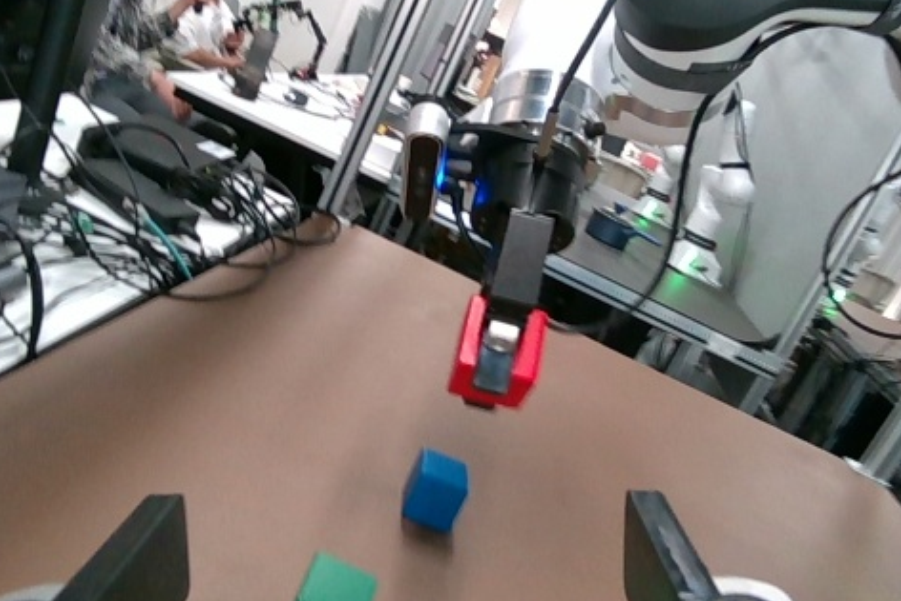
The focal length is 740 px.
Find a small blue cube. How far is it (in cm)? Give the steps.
Position in the image: (438, 485)
Endpoints: (420, 523), (452, 456)
Size in the image = sqrt((452 - 420)^2 + (523 - 456)^2) = 74 px
True size: about 6.8 cm
Distance = focal length * true size / size in the image = 740 * 6.8 / 74 = 68.0 cm
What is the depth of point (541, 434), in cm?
99.4
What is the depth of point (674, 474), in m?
1.061
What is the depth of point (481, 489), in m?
0.804
